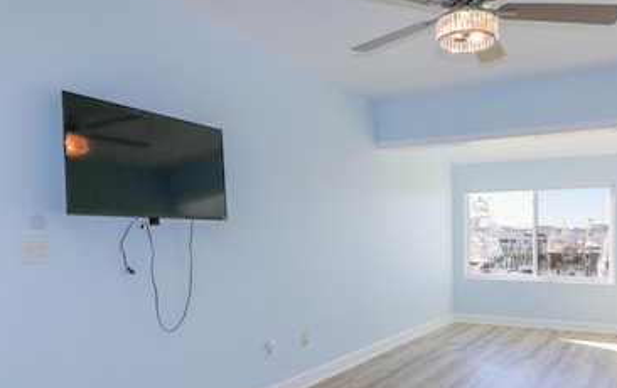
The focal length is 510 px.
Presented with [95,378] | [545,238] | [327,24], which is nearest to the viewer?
[95,378]

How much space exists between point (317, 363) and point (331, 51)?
2.46 meters

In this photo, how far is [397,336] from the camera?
536cm

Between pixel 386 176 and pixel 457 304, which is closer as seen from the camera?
pixel 386 176

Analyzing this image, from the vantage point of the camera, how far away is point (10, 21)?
7.75 feet

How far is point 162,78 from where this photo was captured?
3036 mm

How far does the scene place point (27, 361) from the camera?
7.52ft

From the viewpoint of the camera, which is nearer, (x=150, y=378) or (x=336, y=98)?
(x=150, y=378)

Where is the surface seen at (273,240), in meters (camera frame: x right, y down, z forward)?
(-0.25, 0.35, 3.76)

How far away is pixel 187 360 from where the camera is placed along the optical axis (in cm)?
304

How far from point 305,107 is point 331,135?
0.41 metres

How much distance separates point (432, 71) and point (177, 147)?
227 cm

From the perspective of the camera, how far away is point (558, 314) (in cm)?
621

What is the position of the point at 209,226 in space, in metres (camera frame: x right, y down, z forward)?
(-0.61, 0.21, 3.27)

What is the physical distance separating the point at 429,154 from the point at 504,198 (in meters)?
1.53

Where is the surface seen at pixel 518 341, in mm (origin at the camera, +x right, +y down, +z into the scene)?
(2372, 1664, 5473)

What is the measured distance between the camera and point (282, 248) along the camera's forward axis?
384 centimetres

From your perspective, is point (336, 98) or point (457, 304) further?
point (457, 304)

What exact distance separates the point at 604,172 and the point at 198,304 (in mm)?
5389

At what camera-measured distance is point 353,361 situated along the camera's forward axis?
455 centimetres

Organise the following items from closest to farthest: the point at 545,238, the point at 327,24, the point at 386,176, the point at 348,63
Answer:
the point at 327,24
the point at 348,63
the point at 386,176
the point at 545,238

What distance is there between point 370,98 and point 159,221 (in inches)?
110

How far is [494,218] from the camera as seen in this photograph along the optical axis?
23.0ft
